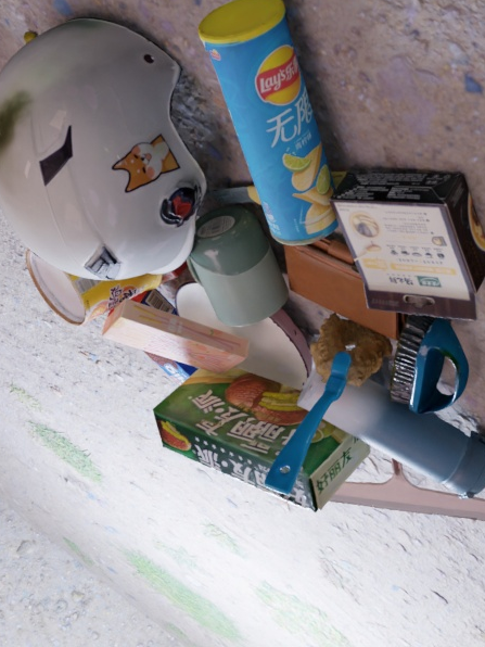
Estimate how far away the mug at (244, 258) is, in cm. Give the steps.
Edges: (208, 211), (262, 321)
True size parallel to the image plane ~ 12.9 cm
Size in pixels = sqrt((262 - 208)**2 + (321 - 211)**2) = 123 px
Focal length ~ 1000 px
Depth = focal length * true size / size in pixels = 1000 * 12.9 / 123 = 104.9 cm
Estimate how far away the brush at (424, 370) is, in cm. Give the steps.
Edges: (425, 316), (425, 413)
True size parallel to the image plane ~ 9.6 cm
Size in pixels = 413 - 316 = 97 px
Depth = focal length * true size / size in pixels = 1000 * 9.6 / 97 = 99.0 cm
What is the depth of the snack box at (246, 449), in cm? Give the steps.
Edges: (169, 394), (353, 472)
True size parallel to the image plane ~ 23.3 cm
Size in pixels = sqrt((353 - 169)**2 + (472 - 394)**2) = 200 px
Depth = focal length * true size / size in pixels = 1000 * 23.3 / 200 = 116.5 cm
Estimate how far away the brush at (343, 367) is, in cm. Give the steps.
Edges: (362, 326), (265, 487)
True size parallel to the image plane ~ 18.4 cm
Size in pixels = sqrt((362 - 265)**2 + (487 - 326)**2) = 188 px
Depth = focal length * true size / size in pixels = 1000 * 18.4 / 188 = 97.9 cm
